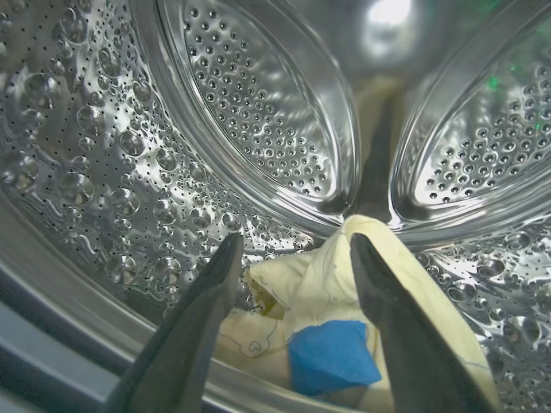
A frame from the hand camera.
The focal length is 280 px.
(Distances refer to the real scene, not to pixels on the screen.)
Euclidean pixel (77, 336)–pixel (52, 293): 24 millimeters
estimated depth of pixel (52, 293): 137 millimeters
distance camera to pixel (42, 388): 119 millimeters
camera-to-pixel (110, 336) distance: 146 millimeters
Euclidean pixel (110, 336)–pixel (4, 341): 42 millimeters
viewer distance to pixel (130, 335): 147 millimeters
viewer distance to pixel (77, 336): 137 millimeters
